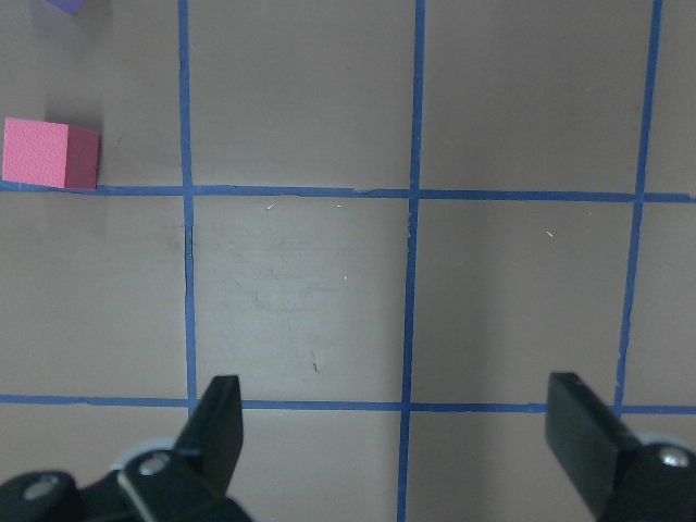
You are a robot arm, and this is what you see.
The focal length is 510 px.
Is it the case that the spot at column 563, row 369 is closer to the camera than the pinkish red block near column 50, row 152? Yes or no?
no
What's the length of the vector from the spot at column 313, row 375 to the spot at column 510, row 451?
approx. 24.2 cm
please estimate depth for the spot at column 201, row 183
approx. 53.6 cm
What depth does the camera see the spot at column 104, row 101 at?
approx. 52.4 cm
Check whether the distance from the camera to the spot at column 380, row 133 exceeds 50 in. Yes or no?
no
